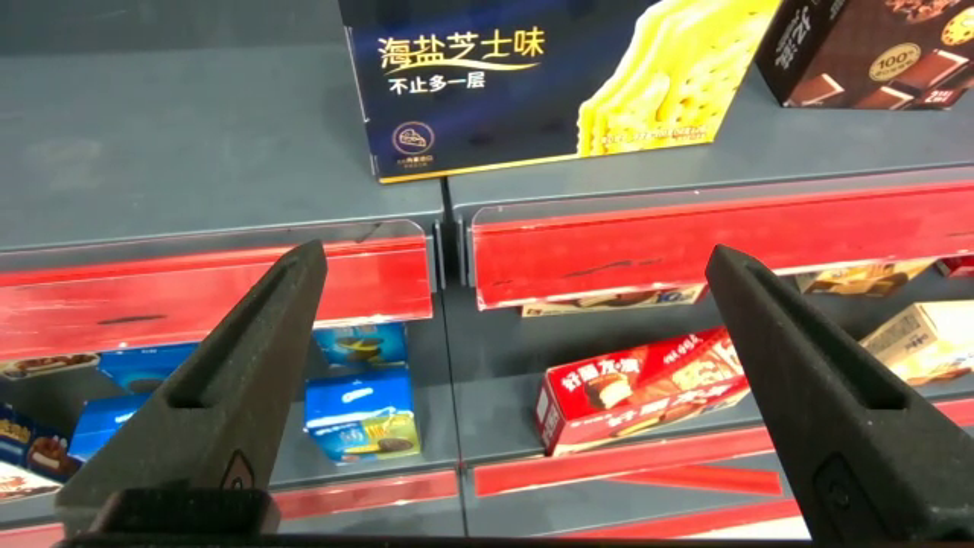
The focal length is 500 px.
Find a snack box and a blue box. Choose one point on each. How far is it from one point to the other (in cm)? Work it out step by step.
Snack box: at (624, 393), depth ≈ 48.7 cm
Blue box: at (359, 419), depth ≈ 45.1 cm
Difference across the image ≈ 25.1 cm
Depth difference = 48.7 − 45.1 = 3.6 cm
Straight-line distance = √(difference across the image² + depth difference²) = √(25.1² + 3.6²) = 25.4 cm
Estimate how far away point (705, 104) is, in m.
0.223
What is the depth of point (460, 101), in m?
0.199
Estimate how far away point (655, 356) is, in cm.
50.3
